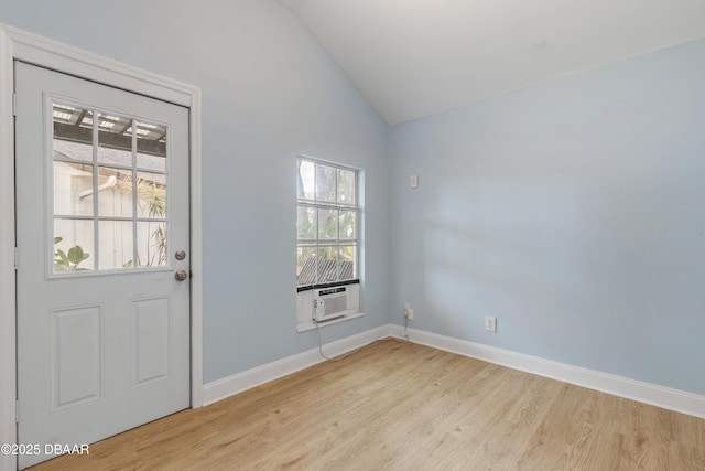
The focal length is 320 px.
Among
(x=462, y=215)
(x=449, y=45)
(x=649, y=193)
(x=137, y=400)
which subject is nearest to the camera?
(x=137, y=400)

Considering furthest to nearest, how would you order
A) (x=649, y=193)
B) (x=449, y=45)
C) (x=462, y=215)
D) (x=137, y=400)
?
(x=462, y=215) → (x=449, y=45) → (x=649, y=193) → (x=137, y=400)

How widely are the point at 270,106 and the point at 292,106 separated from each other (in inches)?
9.1

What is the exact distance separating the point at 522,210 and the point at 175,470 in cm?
299

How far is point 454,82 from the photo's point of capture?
9.81ft

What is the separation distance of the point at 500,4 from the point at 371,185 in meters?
1.87

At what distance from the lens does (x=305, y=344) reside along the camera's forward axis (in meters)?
2.84

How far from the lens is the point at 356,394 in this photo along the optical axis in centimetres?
237

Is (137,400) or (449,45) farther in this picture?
(449,45)

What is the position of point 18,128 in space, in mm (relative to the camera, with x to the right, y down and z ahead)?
(-1633, -522, 1575)

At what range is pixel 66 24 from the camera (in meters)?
1.68

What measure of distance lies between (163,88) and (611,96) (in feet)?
10.3

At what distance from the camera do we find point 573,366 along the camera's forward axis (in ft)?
8.41

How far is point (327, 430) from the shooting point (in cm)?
192

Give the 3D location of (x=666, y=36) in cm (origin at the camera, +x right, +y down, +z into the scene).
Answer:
(212, -134, 217)

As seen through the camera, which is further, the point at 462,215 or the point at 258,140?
the point at 462,215

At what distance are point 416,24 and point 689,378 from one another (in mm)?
3183

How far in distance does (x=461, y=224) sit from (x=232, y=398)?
2.47m

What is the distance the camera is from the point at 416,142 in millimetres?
3523

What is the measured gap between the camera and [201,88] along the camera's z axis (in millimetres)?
2186

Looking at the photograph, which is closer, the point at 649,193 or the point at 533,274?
the point at 649,193

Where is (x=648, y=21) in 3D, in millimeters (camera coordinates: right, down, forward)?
(1947, -1407, 2123)

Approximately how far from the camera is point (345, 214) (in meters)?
3.42
